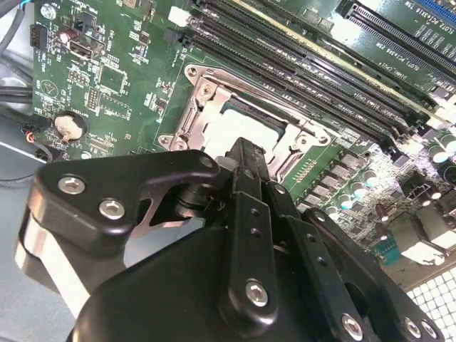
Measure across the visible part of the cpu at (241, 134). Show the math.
Real span ~ 4.9 cm
Endpoints: (204, 133), (278, 135)
Apparent span = sqrt((278 - 204)**2 + (135 - 133)**2) = 74 px
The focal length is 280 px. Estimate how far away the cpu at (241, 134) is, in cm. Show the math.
Depth = focal length * real span / apparent span = 280 * 4.9 / 74 = 18.5 cm
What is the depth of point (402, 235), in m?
0.207
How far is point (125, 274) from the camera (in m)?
0.061
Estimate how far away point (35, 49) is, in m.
0.177
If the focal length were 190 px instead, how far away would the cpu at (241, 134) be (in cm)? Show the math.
Depth = focal length * real span / apparent span = 190 * 4.9 / 74 = 12.6 cm
